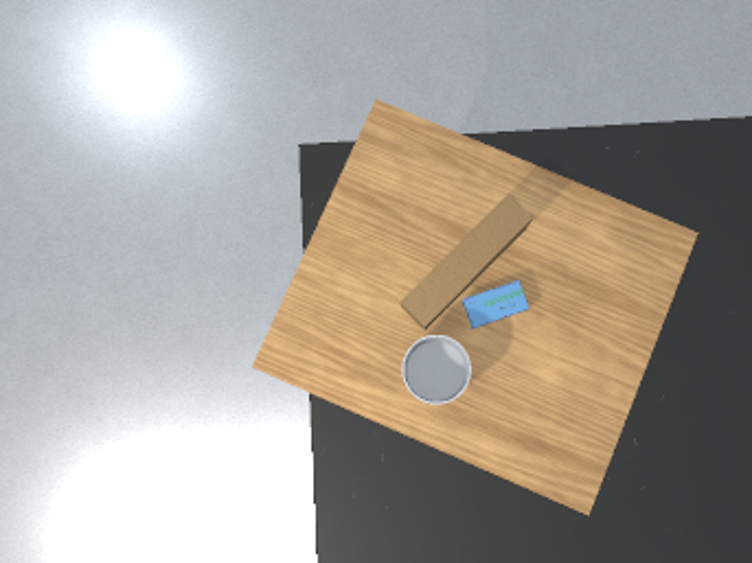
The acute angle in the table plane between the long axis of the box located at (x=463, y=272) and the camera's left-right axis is 45 degrees.
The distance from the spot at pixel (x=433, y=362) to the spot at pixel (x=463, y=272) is 12 cm.
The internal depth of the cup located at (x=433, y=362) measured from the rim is 6 cm.
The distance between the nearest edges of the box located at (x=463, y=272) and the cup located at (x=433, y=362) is 1 cm.
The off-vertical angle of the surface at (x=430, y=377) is 90 degrees.
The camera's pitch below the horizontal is 82 degrees.
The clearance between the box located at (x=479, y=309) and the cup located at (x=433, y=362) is 3 cm.
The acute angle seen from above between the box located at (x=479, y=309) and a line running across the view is 19 degrees.
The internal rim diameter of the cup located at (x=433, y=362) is 7 cm.
